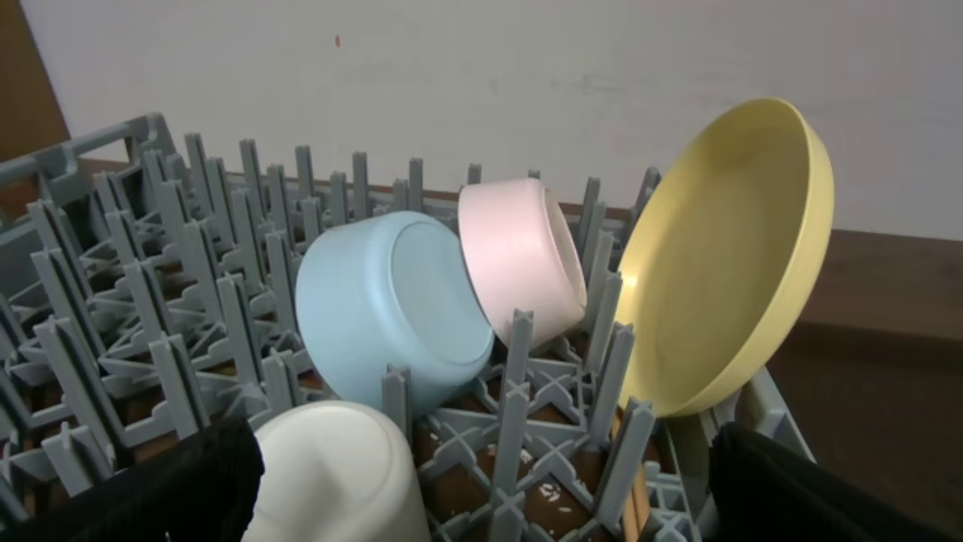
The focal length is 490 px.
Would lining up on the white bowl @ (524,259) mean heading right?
yes
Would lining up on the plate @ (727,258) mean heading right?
yes
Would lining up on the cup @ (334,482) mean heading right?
no
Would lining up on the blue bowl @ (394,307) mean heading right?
no
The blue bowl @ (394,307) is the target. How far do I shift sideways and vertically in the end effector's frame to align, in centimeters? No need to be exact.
left by 4 cm and down by 4 cm
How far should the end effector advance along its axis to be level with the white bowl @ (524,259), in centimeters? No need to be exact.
18 cm
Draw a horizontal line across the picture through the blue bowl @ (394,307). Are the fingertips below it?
yes
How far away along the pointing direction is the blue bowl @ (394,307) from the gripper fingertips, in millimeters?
126 mm
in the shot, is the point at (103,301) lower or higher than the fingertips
higher
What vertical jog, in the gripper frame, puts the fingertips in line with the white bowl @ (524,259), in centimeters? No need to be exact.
down by 4 cm
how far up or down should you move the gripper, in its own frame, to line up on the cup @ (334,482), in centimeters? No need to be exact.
down by 5 cm
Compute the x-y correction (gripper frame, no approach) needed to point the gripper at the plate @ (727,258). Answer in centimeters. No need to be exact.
right by 13 cm and down by 4 cm
